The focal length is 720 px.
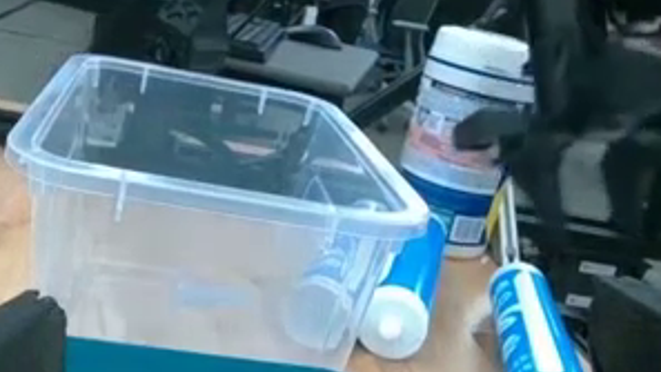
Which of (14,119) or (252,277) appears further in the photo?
(14,119)

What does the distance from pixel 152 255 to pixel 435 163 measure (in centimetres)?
44.3

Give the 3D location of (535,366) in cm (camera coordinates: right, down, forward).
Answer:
(12.3, 11.0, 45.7)

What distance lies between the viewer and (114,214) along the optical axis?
310mm

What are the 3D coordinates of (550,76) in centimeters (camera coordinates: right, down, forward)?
(15.7, -7.9, 53.8)

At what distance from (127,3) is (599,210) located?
903 mm

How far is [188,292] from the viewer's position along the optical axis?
33.9 centimetres

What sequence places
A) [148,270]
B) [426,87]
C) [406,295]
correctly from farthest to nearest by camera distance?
1. [426,87]
2. [406,295]
3. [148,270]

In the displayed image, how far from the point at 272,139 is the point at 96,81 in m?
0.141

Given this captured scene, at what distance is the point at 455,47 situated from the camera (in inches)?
28.11

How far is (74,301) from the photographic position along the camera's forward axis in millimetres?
335

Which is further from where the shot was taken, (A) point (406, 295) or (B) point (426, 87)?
(B) point (426, 87)

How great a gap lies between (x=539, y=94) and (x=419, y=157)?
0.680ft

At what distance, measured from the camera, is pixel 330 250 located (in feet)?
1.133

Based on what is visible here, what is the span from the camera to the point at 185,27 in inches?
27.17

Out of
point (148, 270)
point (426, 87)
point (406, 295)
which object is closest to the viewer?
point (148, 270)

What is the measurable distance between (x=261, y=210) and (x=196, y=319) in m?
0.067

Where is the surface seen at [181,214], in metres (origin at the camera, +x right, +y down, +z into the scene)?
(-0.068, 0.013, 0.320)

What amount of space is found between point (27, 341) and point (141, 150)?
0.479 metres

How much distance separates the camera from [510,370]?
18.52 inches

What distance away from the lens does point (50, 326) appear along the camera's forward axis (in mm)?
94

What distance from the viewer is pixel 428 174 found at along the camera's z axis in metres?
0.731

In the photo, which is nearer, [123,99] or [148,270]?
[148,270]
